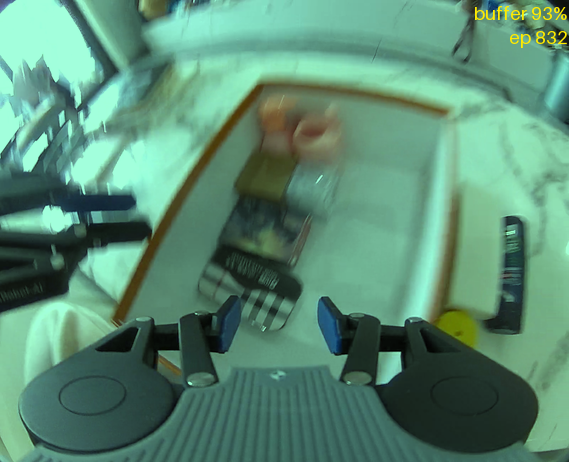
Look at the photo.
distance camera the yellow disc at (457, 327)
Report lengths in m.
0.206 m
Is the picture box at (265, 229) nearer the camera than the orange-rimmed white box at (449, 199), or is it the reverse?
The orange-rimmed white box
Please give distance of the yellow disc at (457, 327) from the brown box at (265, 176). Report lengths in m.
0.260 m
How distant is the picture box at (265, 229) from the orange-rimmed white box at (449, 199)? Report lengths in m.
0.189 m
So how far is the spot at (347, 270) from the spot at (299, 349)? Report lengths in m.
0.097 m
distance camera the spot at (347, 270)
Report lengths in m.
0.278 m
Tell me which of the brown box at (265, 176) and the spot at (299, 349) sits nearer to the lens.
The spot at (299, 349)
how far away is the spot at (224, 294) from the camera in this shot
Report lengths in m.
0.272 m
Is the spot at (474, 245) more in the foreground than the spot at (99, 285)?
Yes
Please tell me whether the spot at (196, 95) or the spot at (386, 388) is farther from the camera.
The spot at (196, 95)
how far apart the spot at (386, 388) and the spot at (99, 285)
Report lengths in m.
0.431 m
